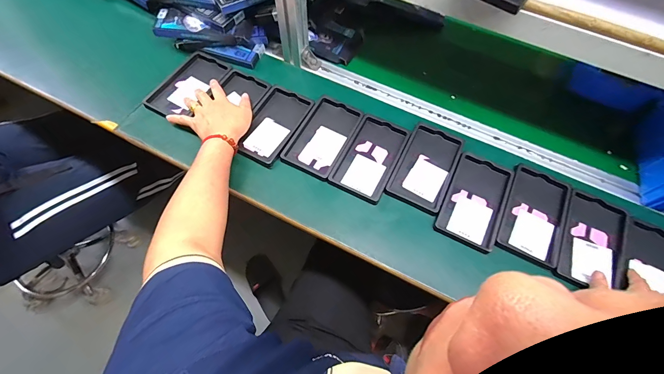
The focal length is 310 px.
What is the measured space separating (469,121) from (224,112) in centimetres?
45.2

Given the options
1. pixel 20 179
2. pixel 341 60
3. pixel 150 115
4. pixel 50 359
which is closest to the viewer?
pixel 150 115

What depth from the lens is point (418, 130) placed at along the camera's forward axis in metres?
0.57

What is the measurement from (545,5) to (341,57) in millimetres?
355

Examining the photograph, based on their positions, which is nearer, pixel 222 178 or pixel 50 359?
pixel 222 178

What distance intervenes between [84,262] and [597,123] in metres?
1.53

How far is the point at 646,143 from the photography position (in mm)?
602

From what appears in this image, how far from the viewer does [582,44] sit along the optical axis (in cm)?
41.5

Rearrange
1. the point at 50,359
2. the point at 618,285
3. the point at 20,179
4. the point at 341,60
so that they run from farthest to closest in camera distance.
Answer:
the point at 50,359
the point at 20,179
the point at 341,60
the point at 618,285

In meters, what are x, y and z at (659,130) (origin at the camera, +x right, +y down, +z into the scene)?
(0.576, -0.099, 0.549)

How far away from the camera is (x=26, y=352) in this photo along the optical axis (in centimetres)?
112.8

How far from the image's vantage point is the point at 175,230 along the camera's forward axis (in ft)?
1.23

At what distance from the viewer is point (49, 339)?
118.0 cm

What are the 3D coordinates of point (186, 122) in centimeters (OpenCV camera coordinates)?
(-25.4, -11.3, 54.6)

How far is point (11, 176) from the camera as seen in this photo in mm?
716

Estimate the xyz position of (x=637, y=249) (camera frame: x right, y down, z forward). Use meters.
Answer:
(0.482, 0.098, 0.492)

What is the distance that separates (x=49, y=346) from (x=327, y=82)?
1.44 meters

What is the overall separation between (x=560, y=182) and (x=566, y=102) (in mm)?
240

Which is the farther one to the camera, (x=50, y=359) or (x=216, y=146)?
(x=50, y=359)

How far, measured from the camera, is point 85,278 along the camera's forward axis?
1.07 metres

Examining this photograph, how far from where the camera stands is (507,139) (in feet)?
1.91

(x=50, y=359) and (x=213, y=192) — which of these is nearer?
(x=213, y=192)

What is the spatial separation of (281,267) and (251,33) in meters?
0.80
